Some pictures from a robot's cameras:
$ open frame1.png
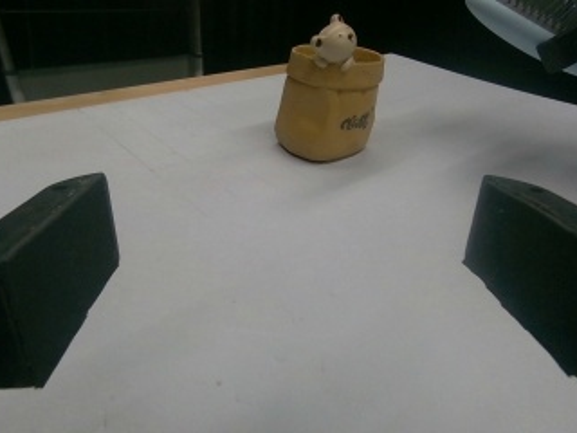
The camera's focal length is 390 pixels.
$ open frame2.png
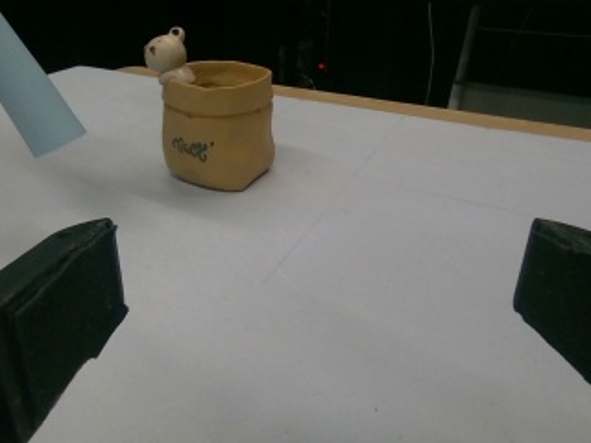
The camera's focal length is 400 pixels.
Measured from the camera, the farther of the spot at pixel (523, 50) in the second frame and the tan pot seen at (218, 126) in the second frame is the spot at pixel (523, 50) in the second frame.
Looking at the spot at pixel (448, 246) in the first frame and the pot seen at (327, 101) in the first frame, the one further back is the pot seen at (327, 101) in the first frame.
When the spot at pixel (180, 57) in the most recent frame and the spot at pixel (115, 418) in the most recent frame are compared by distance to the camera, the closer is the spot at pixel (115, 418) in the most recent frame.
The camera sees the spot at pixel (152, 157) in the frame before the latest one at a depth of twelve inches.
